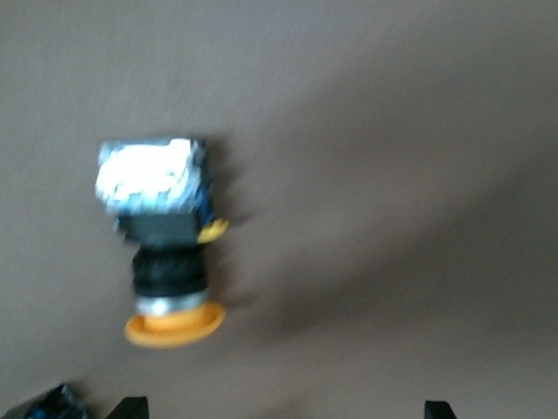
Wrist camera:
Find the depth of pixel (362, 195).
A: 0.195 meters
B: 0.294 meters
Answer: A
What's the z-distance of pixel (93, 400) from the camera?
A: 2.299 meters
B: 0.493 meters
C: 1.065 meters
D: 0.228 meters
Answer: D
Less than 0.1 meters between the lens and pixel (49, 26)?
A: No
B: Yes
Answer: A
I want to know how far pixel (87, 36) is from the camera.
A: 0.386 meters
B: 0.194 meters
C: 0.770 meters
Answer: B
